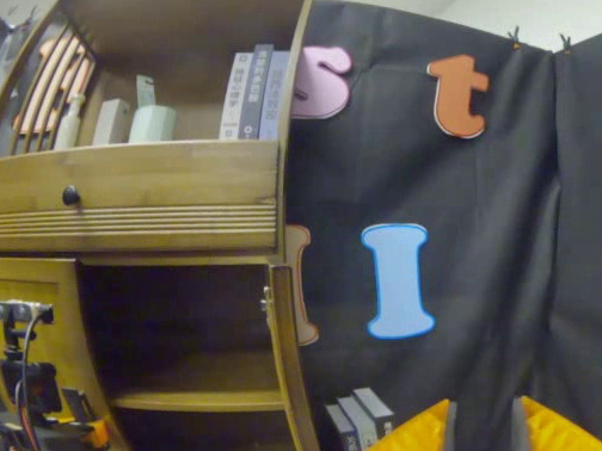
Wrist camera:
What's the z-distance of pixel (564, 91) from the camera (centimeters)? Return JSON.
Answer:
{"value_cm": 89.7}
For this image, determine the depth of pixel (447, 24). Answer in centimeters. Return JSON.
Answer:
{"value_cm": 103.2}
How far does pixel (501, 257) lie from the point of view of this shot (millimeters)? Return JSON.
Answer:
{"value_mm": 870}
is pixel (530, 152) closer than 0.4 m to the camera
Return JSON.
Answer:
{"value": false}
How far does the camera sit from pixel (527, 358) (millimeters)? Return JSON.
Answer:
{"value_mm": 845}
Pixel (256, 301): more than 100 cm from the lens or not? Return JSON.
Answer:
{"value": false}
